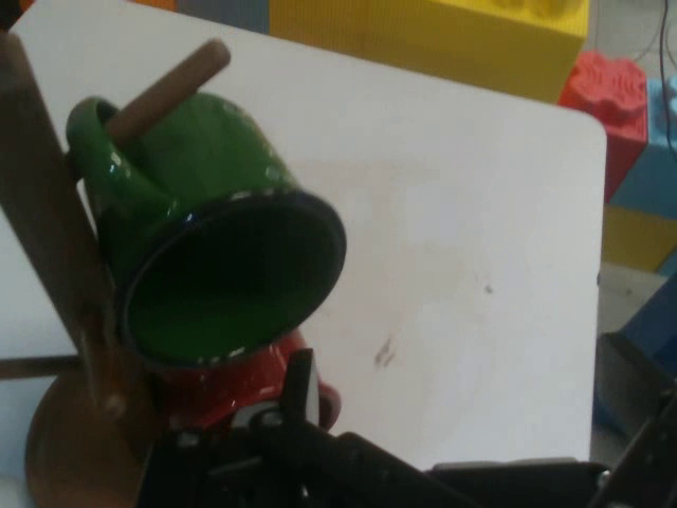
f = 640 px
Estimate depth: the surface at (99, 252).
23 cm
For this image, determine the depth of the surface at (456, 225).
55 cm
Give me the depth of the surface at (180, 266).
28 cm
